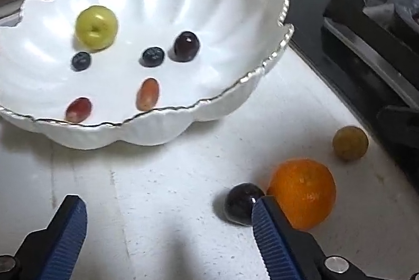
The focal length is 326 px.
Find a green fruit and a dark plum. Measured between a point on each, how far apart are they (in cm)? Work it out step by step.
Green fruit: at (96, 26), depth ≈ 32.1 cm
Dark plum: at (242, 204), depth ≈ 18.6 cm
Offset across the image ≈ 18.8 cm
Depth offset = 32.1 - 18.6 = 13.5 cm
Distance = √(offset across the image² + depth offset²) = √(18.8² + 13.5²) = 23.1 cm
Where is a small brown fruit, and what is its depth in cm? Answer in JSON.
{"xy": [351, 143], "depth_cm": 20.7}
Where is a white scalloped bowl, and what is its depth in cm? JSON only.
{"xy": [225, 6], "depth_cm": 34.0}
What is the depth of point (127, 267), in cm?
18.9
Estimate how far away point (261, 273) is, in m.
0.17
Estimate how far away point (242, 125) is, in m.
0.26
